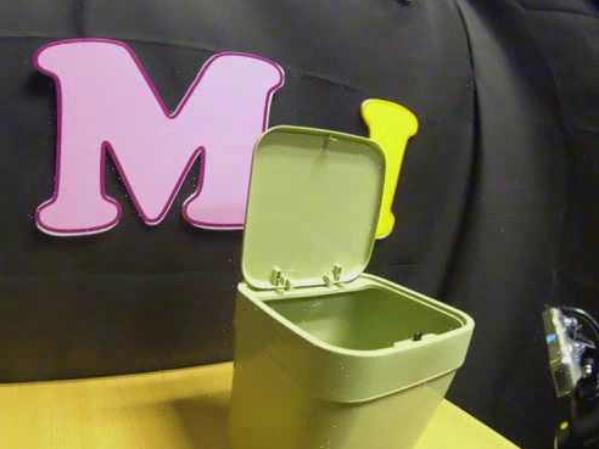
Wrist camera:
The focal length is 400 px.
- the point at (9,316) depth from viewpoint: 424 mm
- the point at (199,394) z-depth: 582 mm
- the point at (416,372) depth from viewpoint: 303 mm
- estimated depth of the point at (9,208): 388 mm
